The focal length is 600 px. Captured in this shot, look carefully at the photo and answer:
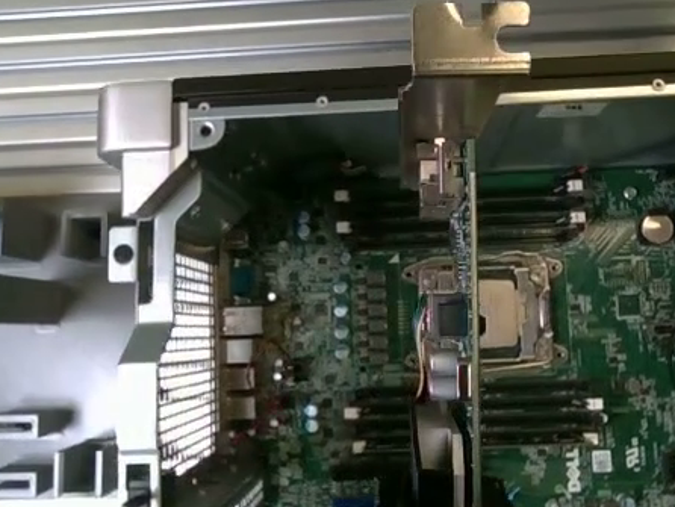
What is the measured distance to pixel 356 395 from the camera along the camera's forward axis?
364 mm

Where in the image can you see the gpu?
[448, 91]

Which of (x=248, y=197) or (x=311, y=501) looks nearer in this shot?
(x=248, y=197)

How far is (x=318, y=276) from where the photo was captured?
39.3 cm

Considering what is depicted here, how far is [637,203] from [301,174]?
218mm

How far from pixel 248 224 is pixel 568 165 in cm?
21.1

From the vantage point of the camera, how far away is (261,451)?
38.4 cm

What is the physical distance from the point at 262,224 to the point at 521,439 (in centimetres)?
21.5

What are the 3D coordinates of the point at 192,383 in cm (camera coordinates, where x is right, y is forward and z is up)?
(-7.6, 32.0, -6.9)

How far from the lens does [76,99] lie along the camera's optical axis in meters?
0.453

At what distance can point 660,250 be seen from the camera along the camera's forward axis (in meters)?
0.366

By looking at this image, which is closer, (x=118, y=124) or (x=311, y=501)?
(x=118, y=124)

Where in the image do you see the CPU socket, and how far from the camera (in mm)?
(507,312), 367 mm

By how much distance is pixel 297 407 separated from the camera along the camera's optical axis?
38.4cm

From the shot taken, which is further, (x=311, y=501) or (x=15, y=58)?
(x=15, y=58)

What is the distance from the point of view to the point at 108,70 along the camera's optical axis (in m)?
0.453

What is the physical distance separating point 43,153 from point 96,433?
205mm

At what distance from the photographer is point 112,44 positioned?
455mm

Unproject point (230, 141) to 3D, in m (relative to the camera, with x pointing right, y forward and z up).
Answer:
(-0.049, 0.283, 0.052)
